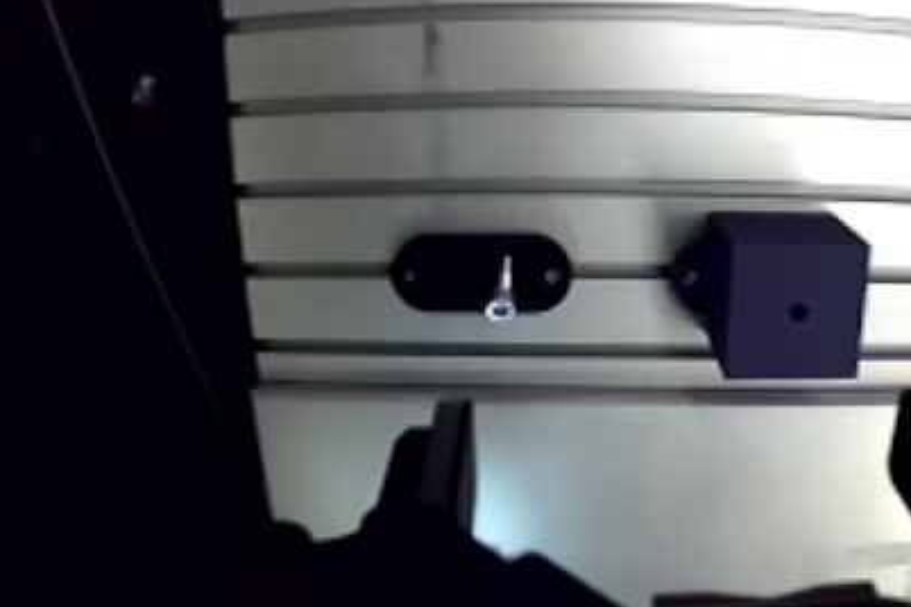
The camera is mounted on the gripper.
How long is the black oval holder, measured along its longest visible side?
=> 106mm
What's the grasp width for the black oval holder?
=> 47mm
Not the pixel distance, the real one: how far is the slotted aluminium table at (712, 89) from the dark square block at (785, 295)?
=> 124mm
